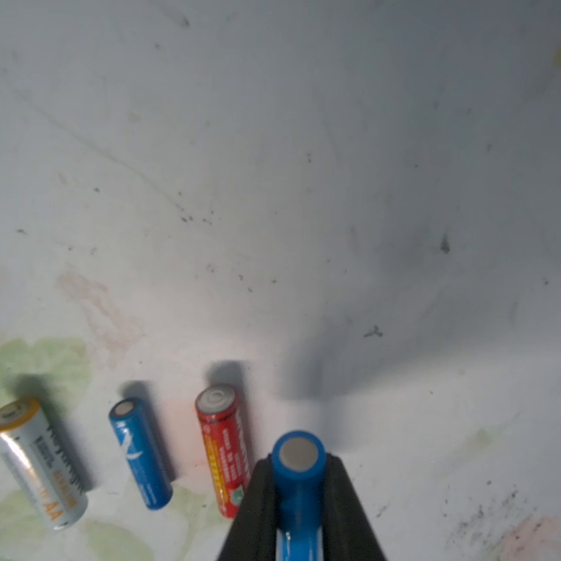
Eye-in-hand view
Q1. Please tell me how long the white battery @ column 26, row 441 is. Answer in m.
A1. 0.050 meters

